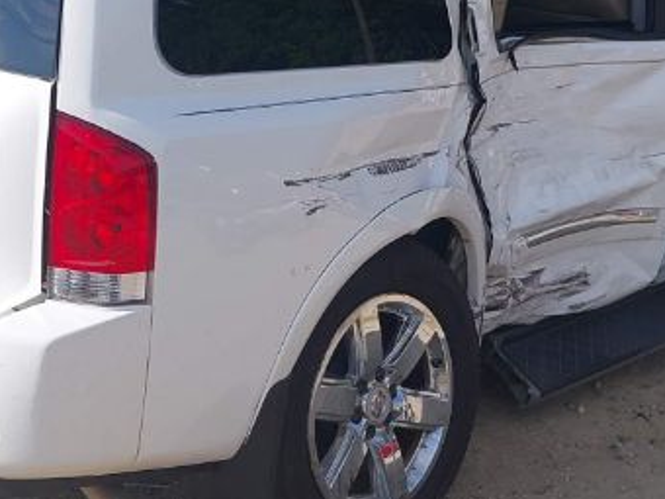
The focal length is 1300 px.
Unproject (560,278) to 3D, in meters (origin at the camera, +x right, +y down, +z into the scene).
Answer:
(0.74, 0.09, 4.25)

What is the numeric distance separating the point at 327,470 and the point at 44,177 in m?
1.17

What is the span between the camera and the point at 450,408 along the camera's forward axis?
372cm

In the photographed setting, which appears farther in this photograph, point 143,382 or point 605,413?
point 605,413

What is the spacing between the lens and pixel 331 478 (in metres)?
3.45

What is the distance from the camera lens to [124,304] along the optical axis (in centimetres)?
282

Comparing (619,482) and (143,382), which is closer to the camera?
(143,382)

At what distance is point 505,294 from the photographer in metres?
4.03

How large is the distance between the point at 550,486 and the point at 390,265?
1.06m

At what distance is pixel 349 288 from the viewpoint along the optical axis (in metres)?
3.30

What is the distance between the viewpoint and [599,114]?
13.6 feet

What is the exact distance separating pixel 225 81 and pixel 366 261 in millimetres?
647

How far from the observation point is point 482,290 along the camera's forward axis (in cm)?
385

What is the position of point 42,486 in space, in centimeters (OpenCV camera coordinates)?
(-65, 52, 297)

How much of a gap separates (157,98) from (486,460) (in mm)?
1884

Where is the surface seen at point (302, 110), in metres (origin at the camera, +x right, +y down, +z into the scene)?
(-0.07, -0.33, 3.10)

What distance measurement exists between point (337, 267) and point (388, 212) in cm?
24

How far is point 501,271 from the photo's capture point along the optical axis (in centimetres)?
395

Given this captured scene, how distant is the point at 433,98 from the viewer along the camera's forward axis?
3484mm

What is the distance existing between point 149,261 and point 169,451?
482 millimetres
